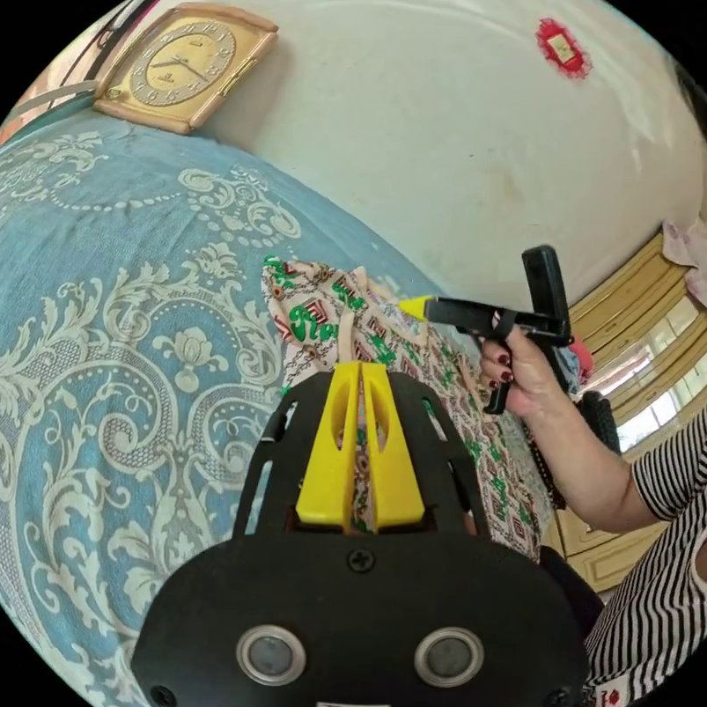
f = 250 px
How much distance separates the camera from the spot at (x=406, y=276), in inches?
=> 37.5 in
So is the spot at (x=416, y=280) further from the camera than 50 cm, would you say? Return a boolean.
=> true
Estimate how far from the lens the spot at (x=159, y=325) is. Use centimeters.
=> 21.8 cm
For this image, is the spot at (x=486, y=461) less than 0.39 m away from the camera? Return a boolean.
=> false
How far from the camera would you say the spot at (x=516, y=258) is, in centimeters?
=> 127.2 cm
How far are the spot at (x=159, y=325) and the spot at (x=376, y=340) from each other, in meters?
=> 0.383 m
